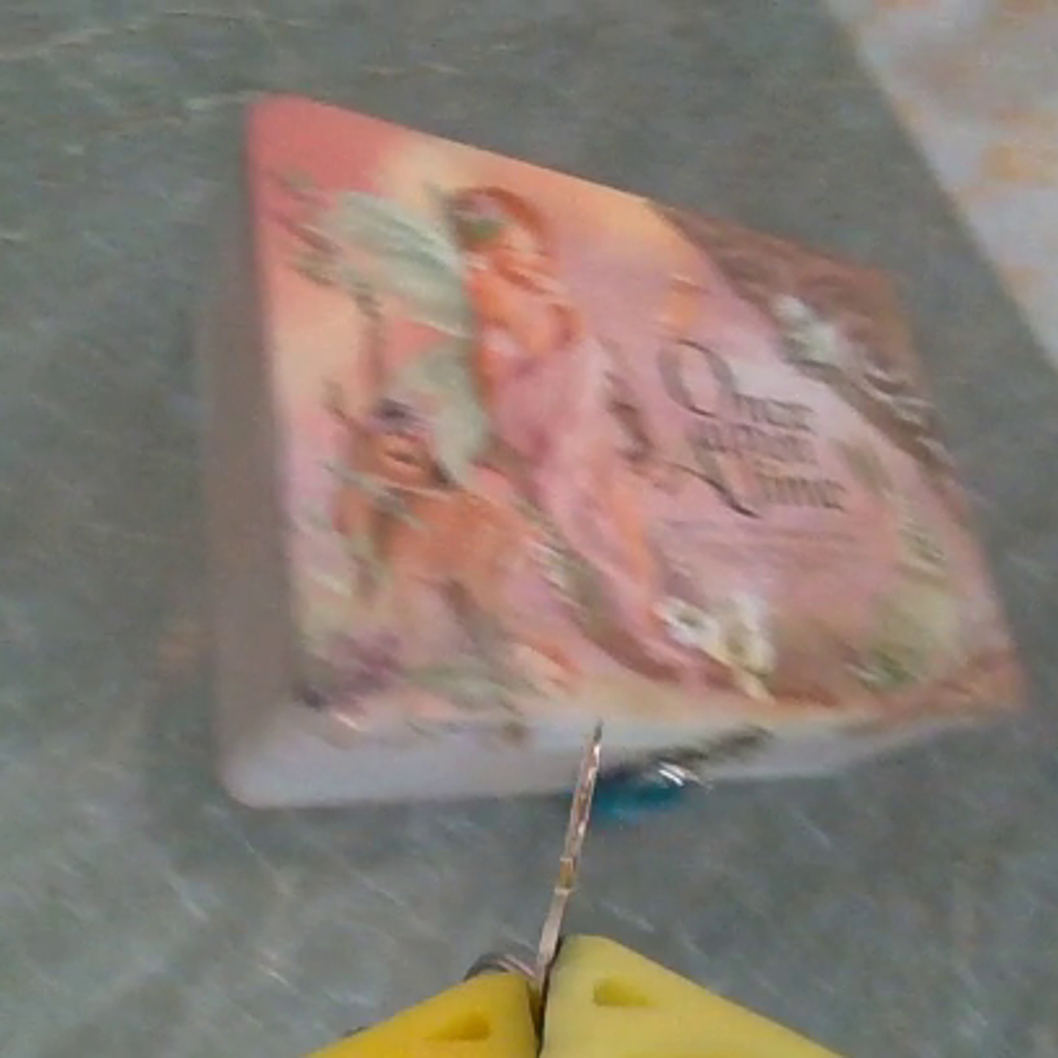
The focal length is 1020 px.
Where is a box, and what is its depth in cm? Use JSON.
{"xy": [592, 493], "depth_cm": 27.1}
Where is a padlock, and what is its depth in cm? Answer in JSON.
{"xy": [644, 781], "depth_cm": 29.7}
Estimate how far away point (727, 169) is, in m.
0.521
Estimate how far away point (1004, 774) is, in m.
0.446
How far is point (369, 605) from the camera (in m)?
0.225
